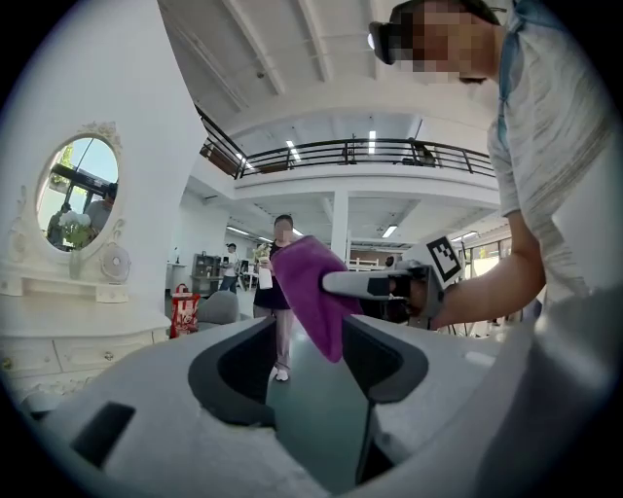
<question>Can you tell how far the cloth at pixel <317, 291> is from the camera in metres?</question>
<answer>0.16 m</answer>
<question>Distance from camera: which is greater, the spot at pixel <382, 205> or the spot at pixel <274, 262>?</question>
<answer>the spot at pixel <382, 205></answer>
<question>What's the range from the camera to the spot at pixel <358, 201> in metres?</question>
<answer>3.08 m</answer>
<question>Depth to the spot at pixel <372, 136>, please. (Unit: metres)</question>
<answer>3.03 m</answer>
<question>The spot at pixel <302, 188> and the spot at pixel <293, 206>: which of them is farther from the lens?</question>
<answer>the spot at pixel <293, 206></answer>
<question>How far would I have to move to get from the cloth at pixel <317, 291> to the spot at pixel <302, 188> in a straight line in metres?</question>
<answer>2.60 m</answer>
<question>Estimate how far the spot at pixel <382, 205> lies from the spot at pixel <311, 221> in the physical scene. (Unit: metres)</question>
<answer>2.08 m</answer>
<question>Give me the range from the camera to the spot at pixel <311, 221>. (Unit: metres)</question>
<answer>4.38 m</answer>
